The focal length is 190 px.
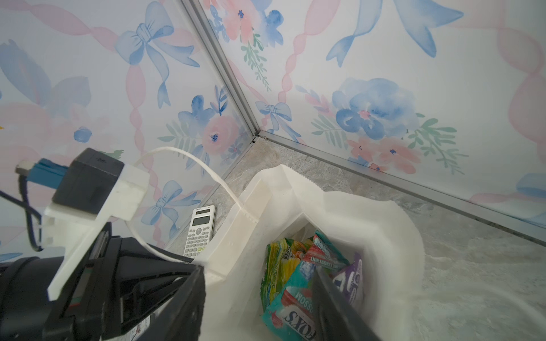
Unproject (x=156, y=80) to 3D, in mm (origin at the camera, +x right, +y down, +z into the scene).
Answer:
(-250, -207, 469)

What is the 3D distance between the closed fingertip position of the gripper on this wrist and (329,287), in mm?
35

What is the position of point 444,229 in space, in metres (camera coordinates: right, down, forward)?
(0.339, 0.101, 0.347)

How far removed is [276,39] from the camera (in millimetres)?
395

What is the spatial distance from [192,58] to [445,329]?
71.6 centimetres

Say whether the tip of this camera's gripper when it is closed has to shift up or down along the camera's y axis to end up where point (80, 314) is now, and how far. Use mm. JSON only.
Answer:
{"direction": "down", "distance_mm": 36}

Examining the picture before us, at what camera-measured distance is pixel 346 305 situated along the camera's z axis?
0.070 m

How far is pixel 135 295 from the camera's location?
17.5 cm

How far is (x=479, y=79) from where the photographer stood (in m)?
0.243

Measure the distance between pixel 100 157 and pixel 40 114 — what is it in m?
0.368

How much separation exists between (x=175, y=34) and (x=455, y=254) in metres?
0.713

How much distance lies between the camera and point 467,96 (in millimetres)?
261

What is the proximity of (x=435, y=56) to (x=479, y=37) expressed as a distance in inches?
1.53

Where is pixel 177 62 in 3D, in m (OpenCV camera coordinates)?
(-0.207, -0.259, 0.492)

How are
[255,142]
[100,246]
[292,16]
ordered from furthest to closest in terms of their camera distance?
1. [255,142]
2. [292,16]
3. [100,246]

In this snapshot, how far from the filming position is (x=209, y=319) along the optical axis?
23.3 cm

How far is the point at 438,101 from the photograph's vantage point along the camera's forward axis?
287 millimetres

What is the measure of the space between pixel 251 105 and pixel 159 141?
0.306 meters

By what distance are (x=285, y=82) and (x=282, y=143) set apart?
20.7 centimetres

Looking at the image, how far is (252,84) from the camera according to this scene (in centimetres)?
56.0

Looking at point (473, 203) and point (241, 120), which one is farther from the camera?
point (241, 120)

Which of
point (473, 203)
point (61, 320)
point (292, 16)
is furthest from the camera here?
point (473, 203)

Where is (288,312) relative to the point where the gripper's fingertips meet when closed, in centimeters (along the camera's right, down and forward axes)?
(4.6, 14.8, 19.1)

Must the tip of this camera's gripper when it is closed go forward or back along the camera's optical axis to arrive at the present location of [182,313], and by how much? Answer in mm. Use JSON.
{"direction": "back", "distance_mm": 27}

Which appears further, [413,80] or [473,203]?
[473,203]

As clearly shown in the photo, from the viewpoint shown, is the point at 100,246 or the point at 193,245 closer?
the point at 100,246

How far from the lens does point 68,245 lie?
0.139m
